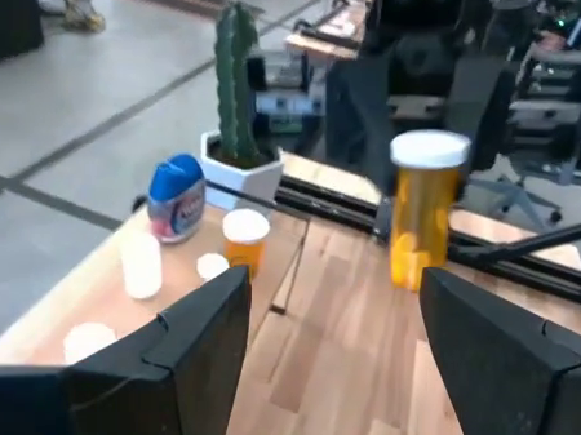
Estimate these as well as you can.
Does reaching the blue jar at pixel x=178, y=182 mean moving the hand left or right? Tell me briefly. -> Left, judging by the image.
Does reaching the orange medicine bottle at pixel x=428, y=151 mean moving the hand left or right? Tell me briefly. -> Right, judging by the image.
Compute the up-down displacement of the orange medicine bottle at pixel x=428, y=151 from the gripper's pointing axis in the tool frame. Answer in a sentence. -> That's 1.0 inches up, gripper frame.
Forward gap along the gripper's pointing direction between gripper tips and the orange medicine bottle at pixel x=428, y=151? Tell me briefly. -> The orange medicine bottle at pixel x=428, y=151: 2.1 inches.
If the end effector travels 8 inches straight along where it's pointed, does it stop short of the blue jar at pixel x=178, y=182? Answer yes or no. -> yes
